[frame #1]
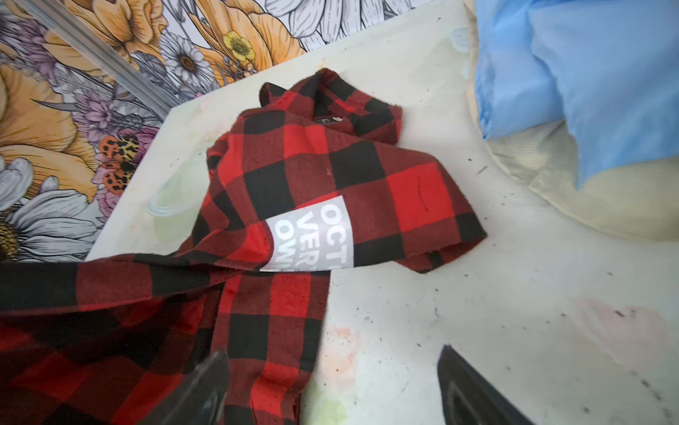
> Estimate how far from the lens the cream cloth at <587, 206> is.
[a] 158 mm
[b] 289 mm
[a]
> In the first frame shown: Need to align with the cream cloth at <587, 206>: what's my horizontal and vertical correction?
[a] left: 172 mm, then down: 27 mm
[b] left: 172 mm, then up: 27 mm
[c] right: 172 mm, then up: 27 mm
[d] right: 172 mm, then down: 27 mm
[c]
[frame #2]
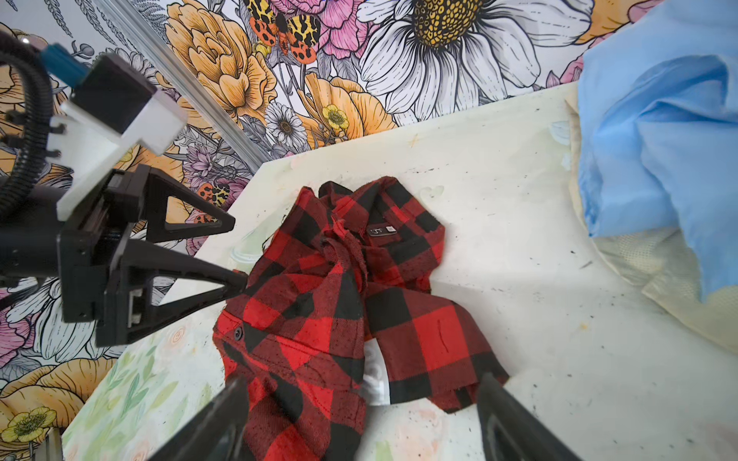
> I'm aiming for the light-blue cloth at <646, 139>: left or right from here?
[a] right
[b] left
[a]
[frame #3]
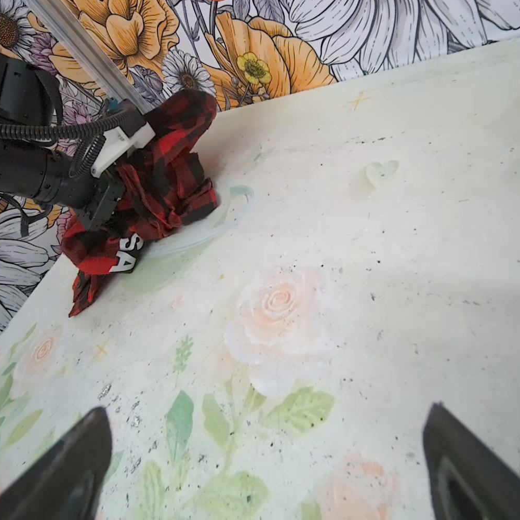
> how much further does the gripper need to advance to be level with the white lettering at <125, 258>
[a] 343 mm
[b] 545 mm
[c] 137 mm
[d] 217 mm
[a]
